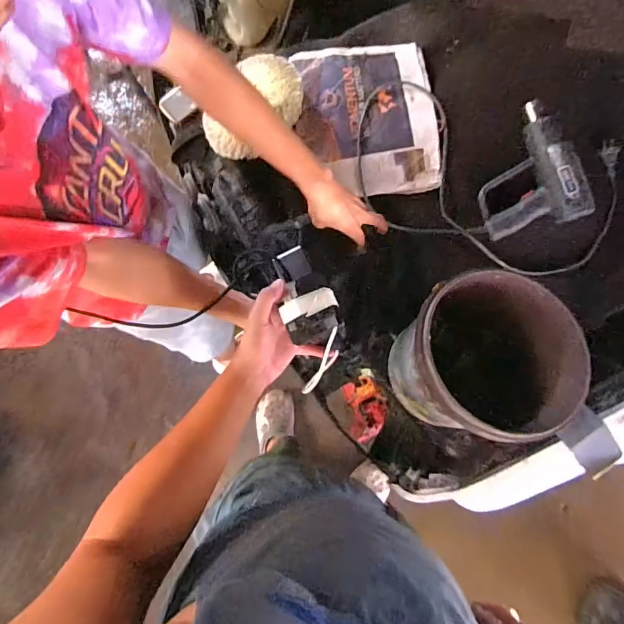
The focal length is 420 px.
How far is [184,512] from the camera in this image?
0.476m

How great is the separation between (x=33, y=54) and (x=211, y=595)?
45.0cm

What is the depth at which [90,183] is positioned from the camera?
0.474 m

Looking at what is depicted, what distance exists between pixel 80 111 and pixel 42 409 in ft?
4.655

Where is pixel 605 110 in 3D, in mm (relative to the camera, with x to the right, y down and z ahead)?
(532, -370, 751)

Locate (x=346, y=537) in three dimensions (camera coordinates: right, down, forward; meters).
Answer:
(0.031, 0.207, 0.428)

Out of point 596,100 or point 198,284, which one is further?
point 596,100

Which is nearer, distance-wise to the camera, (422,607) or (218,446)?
(422,607)

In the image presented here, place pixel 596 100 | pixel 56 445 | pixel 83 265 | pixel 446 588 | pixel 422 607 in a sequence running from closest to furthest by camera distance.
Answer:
pixel 422 607 → pixel 446 588 → pixel 83 265 → pixel 596 100 → pixel 56 445

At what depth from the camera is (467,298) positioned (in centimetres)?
68.9

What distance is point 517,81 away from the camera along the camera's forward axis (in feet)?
2.607

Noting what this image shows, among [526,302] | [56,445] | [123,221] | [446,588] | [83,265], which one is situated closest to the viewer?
[446,588]

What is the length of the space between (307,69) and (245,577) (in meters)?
0.860

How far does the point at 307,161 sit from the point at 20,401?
57.51 inches

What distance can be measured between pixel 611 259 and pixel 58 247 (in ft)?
3.006

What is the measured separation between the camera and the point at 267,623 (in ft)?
0.948

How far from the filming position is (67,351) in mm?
1499

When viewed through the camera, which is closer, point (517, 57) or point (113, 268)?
point (113, 268)

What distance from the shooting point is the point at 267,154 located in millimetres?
556

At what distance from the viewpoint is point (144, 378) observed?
1.529m

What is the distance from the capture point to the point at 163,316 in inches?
32.04

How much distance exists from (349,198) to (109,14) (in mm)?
373

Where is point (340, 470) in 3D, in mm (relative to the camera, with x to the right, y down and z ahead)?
(89, 498, 1442)
